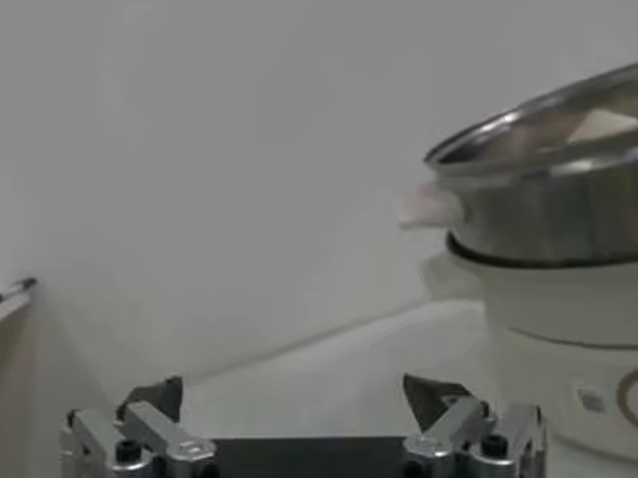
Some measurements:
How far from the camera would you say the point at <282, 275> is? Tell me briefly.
The distance from the camera to the point at <282, 275> is 755 mm.
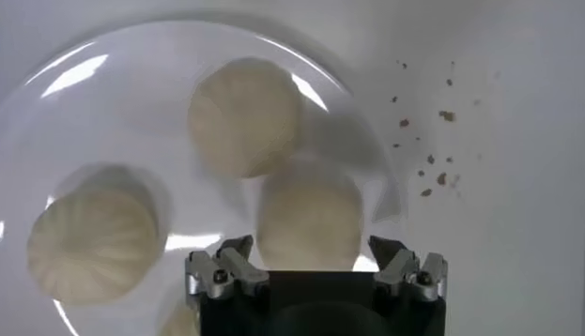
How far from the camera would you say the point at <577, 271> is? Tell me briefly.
The distance from the camera to the point at <577, 271> is 297 mm.
